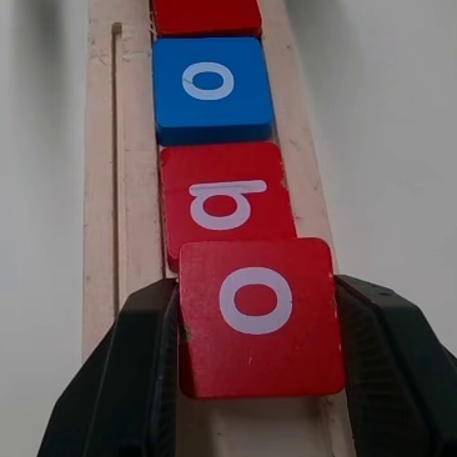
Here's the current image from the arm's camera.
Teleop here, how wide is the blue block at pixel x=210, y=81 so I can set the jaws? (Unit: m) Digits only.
0.032
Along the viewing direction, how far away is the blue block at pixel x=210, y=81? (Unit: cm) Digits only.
13.6
